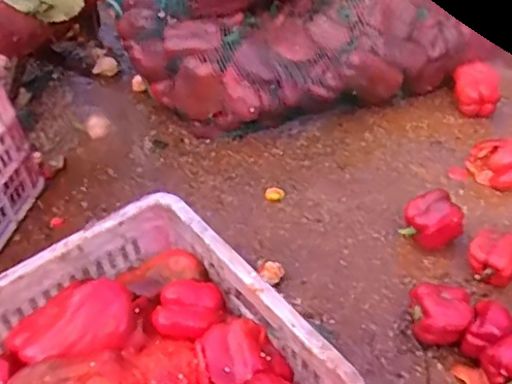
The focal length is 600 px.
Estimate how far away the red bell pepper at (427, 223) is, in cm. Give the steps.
Edge pixels: (399, 230), (463, 230)
True size ≈ 10.4 cm
Apparent size = 463 - 399 = 64 px
Depth = focal length × true size / apparent size = 600 × 10.4 / 64 = 97.5 cm
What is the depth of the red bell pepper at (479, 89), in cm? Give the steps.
Edge pixels: (476, 61), (476, 116)
True size ≈ 11.6 cm
Apparent size = 116 - 61 = 55 px
Depth = focal length × true size / apparent size = 600 × 11.6 / 55 = 126.5 cm
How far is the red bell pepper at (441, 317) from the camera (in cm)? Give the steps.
Edge pixels: (414, 318), (473, 317)
True size ≈ 8.4 cm
Apparent size = √((473 - 414)² + (318 - 317)²) = 59 px
Depth = focal length × true size / apparent size = 600 × 8.4 / 59 = 85.4 cm
